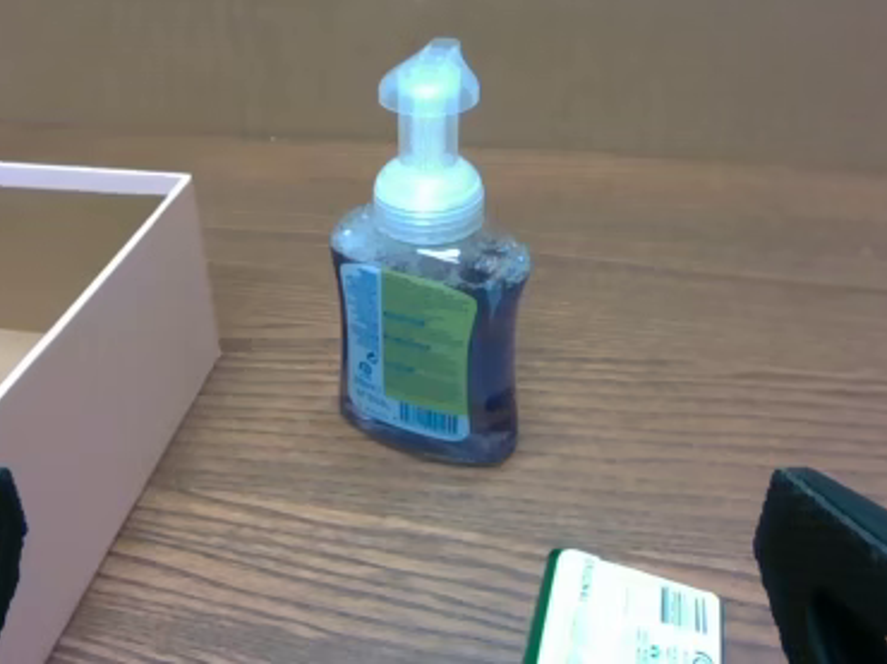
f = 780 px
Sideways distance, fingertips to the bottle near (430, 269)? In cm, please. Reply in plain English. Taken left-right from the claw, the bottle near (430, 269) is located 1.8 centimetres to the right.
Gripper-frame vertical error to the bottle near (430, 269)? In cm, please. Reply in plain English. The up/down offset of the bottle near (430, 269) from the tool axis, in the tool frame, is 6.4 centimetres down.
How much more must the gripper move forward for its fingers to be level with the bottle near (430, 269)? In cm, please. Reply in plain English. Only counting the approach direction, the bottle near (430, 269) is forward of the fingertip plane by 18.8 centimetres.
